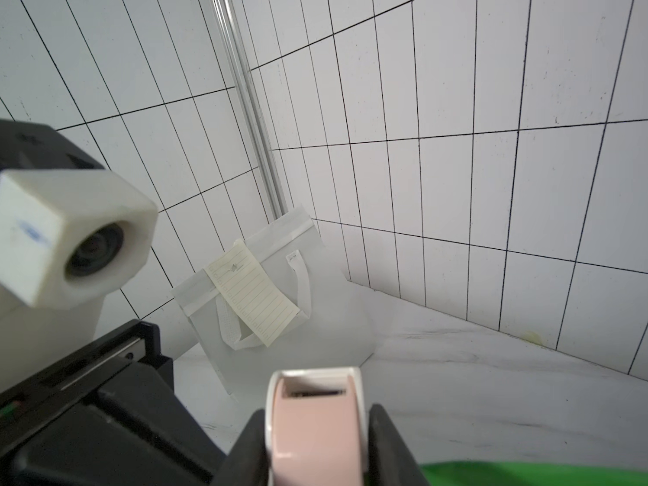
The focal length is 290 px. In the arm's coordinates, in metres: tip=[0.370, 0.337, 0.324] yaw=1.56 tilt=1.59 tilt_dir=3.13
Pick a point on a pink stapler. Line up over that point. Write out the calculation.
Pink stapler: pixel (316, 429)
Going straight down, the gripper lands at: (318, 423)
Gap right in the picture ≈ 0.002 m
Gap up in the picture ≈ -0.011 m
Picture right, in the arm's axes = (cos(yaw), sin(yaw)) = (cos(1.56), sin(1.56)) = (0.011, 1.000)
Picture up, in the arm's axes = (-sin(yaw), cos(yaw)) = (-1.000, 0.011)
Move = gap right · picture right + gap up · picture up = 0.002 · (0.011, 1.000) + (-0.011) · (-1.000, 0.011) = (0.011, 0.002) m
Target = tip + move = (0.370, 0.337) + (0.011, 0.002) = (0.381, 0.339) m
Distance to move = √(0.011² + 0.002²) = 0.011 m
Already lined up (within 0.02 m)? 0.011 < 0.02, so yes
